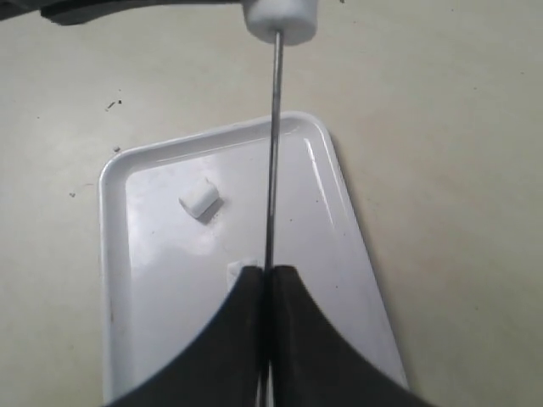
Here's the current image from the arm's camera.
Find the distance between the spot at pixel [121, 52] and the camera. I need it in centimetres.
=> Roughly 38.0 centimetres from the viewpoint.
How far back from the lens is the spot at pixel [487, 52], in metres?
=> About 0.357 metres.
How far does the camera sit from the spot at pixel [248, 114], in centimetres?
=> Looks like 34.3 centimetres.
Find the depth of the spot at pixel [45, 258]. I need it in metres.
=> That's 0.314 metres.
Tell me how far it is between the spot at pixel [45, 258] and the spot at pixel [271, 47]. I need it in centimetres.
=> That's roughly 24.9 centimetres.
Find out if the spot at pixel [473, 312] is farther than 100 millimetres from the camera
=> Yep.
